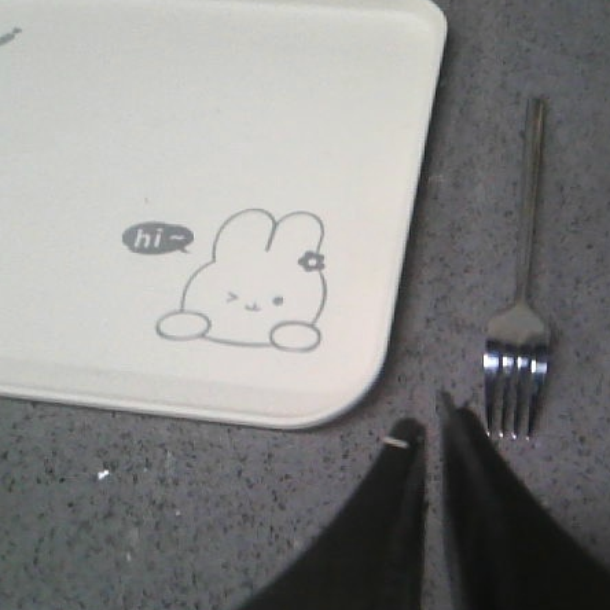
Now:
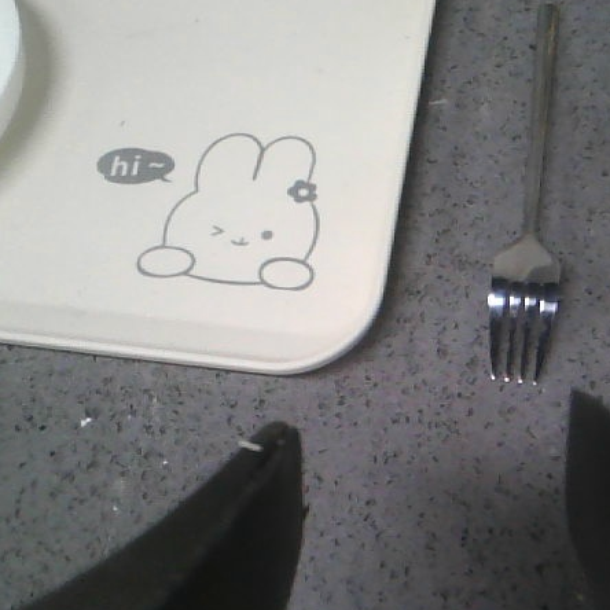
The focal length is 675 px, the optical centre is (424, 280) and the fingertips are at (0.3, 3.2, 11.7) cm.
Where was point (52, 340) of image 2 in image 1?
[75, 397]
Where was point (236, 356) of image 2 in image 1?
[247, 412]
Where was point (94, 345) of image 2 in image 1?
[114, 402]
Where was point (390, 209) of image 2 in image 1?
[393, 278]
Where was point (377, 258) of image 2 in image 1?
[380, 322]
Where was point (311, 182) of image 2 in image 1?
[319, 252]
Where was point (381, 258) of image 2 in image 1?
[384, 322]
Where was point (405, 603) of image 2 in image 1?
out of view
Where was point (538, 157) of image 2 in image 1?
[528, 231]
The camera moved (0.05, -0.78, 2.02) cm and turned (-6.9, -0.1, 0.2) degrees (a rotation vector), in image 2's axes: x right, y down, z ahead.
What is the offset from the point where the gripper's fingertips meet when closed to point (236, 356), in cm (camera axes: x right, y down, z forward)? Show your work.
Same point in image 1: (247, 412)
Lens distortion: small
With the camera's turn undone = (247, 412) rotated by (6.9, 0.1, -0.2) degrees = (251, 330)
Disparity in y = 330 - 356 = -26 px
Pixels from centre = 330 - 280 = 50 px
Depth = (focal length · move down - pixels from centre · move ahead) / disparity = (675 · (-0.78) - 50 · 2.02) / (-26) = (-526.5 - 101) / (-26) = -627.5 / (-26) = 24.1 cm
Right of the camera = (x - centre x) · depth / focal length = (236 - 424) · 24.1 / 675 = -6.7 cm
Down from the camera = (y - centre y) · depth / focal length = (356 - 280) · 24.1 / 675 = 2.7 cm
From the fingertips = (right, down, depth) - fingertips = (-6.7, 2.7, 24.1) - (0.3, 3.2, 11.7) = (-7.0, -0.5, 12.4) cm
Is that point where the fingertips would close? no
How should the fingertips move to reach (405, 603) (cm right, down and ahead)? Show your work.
Same point in image 1: out of view, so can't triangulate
Depth by eye ≈ 20.3 cm
Right of the camera = (x - centre x) · depth / focal length = (405 - 424) · 20.3 / 675 = -0.6 cm
Down from the camera = (y - centre y) · depth / focal length = (603 - 280) · 20.3 / 675 = 9.7 cm
From the fingertips = (right, down, depth) - fingertips = (-0.6, 9.7, 20.3) - (0.3, 3.2, 11.7) = (-0.9, 6.5, 8.6) cm
Is that point where the fingertips would close? no
